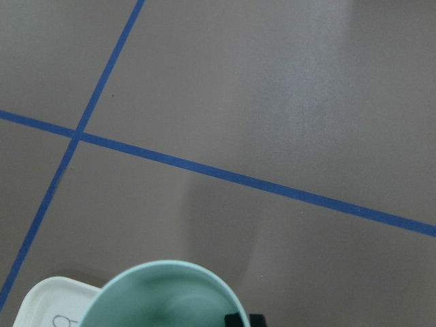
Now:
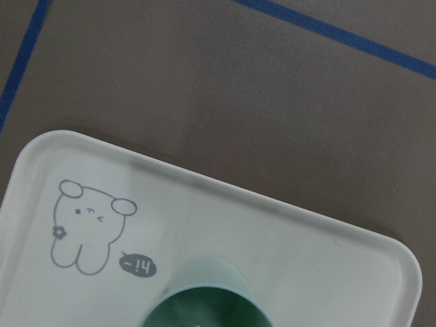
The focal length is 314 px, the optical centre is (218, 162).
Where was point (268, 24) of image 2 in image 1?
[209, 183]
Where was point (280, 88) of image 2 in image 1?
[221, 230]
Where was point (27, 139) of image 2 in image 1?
[34, 283]
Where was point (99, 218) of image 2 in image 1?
out of view
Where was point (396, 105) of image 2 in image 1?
[317, 237]
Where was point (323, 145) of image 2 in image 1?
[259, 276]
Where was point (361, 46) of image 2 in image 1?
[282, 193]
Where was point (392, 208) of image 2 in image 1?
out of view
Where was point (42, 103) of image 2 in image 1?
[47, 254]
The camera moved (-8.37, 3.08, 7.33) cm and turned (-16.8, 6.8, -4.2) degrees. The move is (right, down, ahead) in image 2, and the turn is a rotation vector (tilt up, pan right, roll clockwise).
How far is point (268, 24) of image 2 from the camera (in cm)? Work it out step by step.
Same point in image 1: (209, 183)
Lens distortion: small
With the camera's turn undone = (209, 183) rotated by (16.8, -6.8, 4.2) degrees = (172, 87)
Shift in x = 172 - 268 = -96 px
Pixels from centre = 172 - 218 = -46 px
Depth = (focal length * move right - pixels from centre * move ahead) / shift = (314 * (-8.37) - (-46) * 7.33) / (-96) = (-2628.18 - (-337.18)) / (-96) = -2291 / (-96) = 23.9 cm
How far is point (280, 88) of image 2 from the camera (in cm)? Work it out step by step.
Same point in image 1: (221, 230)
Lens distortion: small
With the camera's turn undone = (221, 230) rotated by (16.8, -6.8, 4.2) degrees = (182, 136)
Shift in x = 182 - 280 = -98 px
Pixels from centre = 182 - 218 = -36 px
Depth = (focal length * move right - pixels from centre * move ahead) / shift = (314 * (-8.37) - (-36) * 7.33) / (-98) = (-2628.18 - (-263.88)) / (-98) = -2364.3 / (-98) = 24.1 cm
